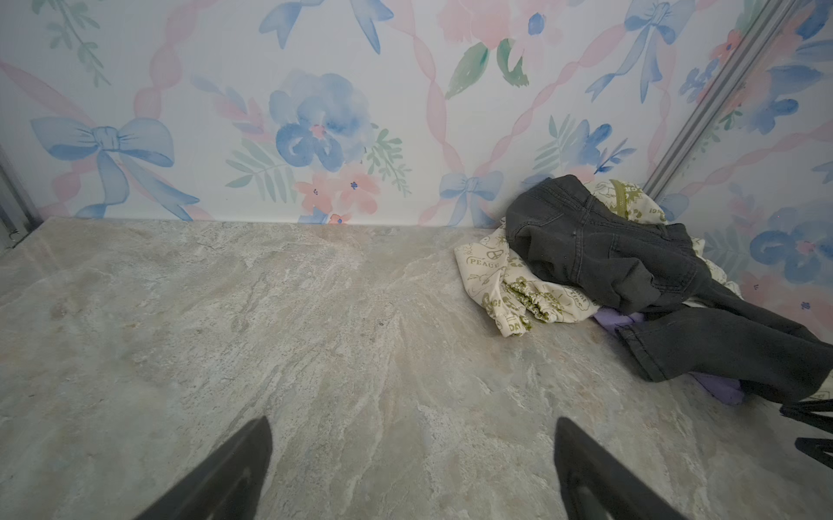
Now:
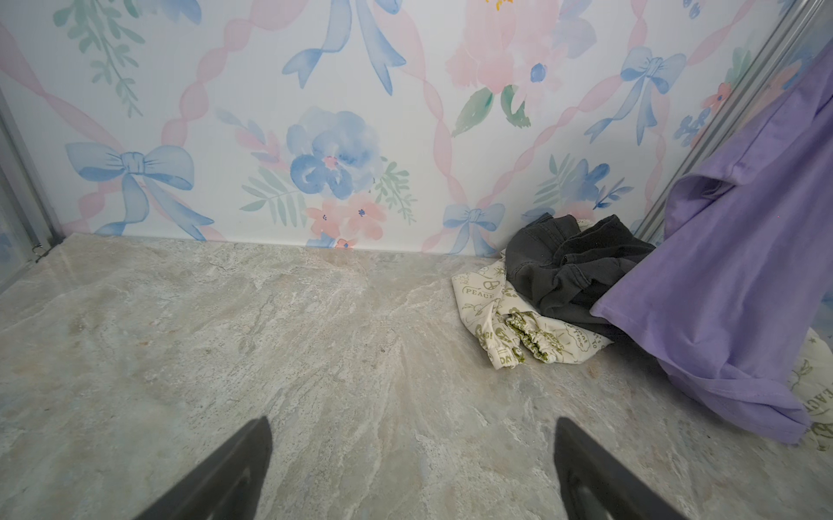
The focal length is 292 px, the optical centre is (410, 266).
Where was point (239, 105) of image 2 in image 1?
[215, 70]
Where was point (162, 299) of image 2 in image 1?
[148, 280]
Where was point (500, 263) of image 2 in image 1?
[501, 230]
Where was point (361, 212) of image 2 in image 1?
[353, 185]
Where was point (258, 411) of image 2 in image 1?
[254, 389]
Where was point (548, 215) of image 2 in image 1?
[548, 178]
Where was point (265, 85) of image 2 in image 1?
[242, 46]
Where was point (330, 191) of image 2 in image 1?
[319, 163]
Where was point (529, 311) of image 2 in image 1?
[530, 279]
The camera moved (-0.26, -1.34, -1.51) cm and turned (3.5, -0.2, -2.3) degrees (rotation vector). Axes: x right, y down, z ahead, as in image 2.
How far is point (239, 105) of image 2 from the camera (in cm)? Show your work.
In image 1: (215, 70)
Lens distortion: small, but non-square pixels can throw off triangulation
Depth by eye ~ 41.1 cm
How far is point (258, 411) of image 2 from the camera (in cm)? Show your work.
In image 1: (254, 389)
Lens distortion: small, but non-square pixels can throw off triangulation
Depth by eye ~ 28.6 cm
